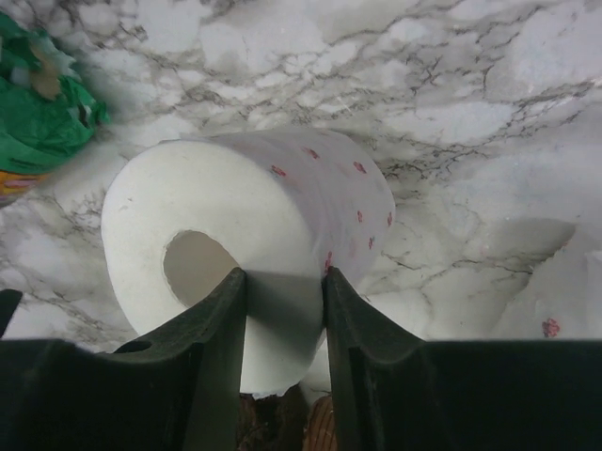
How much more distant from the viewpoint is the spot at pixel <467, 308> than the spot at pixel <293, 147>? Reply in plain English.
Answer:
About 10.0 cm.
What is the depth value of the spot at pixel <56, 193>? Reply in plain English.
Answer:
Depth: 36.2 cm.
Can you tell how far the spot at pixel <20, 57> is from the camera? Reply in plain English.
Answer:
Maybe 28.3 cm.
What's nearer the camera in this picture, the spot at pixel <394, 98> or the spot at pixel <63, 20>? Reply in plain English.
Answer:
The spot at pixel <394, 98>, by the look of it.
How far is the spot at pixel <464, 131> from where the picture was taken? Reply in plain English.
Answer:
About 23.3 cm from the camera.
